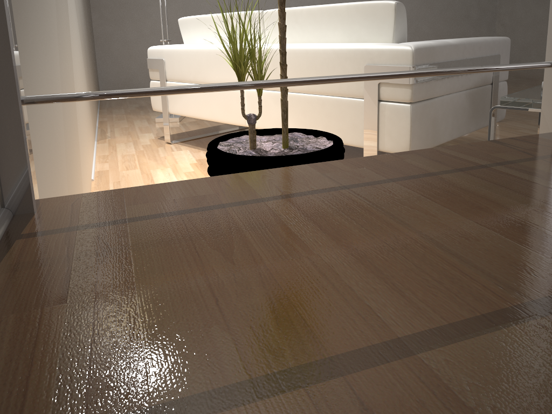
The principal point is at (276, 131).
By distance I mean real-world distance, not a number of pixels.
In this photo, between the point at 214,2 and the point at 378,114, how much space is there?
4646 millimetres

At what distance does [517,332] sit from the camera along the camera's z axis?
0.28 meters

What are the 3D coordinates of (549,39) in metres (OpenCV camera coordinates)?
(0.42, -0.14, 0.72)

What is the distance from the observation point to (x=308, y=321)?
0.29 meters

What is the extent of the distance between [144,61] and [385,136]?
15.2 feet

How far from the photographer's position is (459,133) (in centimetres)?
193

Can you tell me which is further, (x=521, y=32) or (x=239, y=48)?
(x=521, y=32)

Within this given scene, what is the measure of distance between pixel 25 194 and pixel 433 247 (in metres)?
0.40

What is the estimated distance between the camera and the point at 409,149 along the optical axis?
1669 mm

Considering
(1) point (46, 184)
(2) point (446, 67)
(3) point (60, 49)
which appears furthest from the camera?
(2) point (446, 67)

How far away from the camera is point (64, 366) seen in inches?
10.2

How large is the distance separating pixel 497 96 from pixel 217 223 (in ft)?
6.60

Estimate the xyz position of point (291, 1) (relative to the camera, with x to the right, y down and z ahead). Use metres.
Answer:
(0.21, -1.73, 6.29)

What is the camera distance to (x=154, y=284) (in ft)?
1.12

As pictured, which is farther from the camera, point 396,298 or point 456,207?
point 456,207

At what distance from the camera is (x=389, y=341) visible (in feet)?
0.89

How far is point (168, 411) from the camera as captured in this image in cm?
23

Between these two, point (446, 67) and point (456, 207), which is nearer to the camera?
point (456, 207)

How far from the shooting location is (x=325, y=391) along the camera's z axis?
236 mm

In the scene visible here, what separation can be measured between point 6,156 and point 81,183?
44.8 inches

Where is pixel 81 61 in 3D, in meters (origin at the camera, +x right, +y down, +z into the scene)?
(-0.94, -0.34, 2.27)

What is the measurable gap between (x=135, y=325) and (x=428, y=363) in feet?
0.57

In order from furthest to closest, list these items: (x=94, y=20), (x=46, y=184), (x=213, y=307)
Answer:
(x=94, y=20)
(x=46, y=184)
(x=213, y=307)
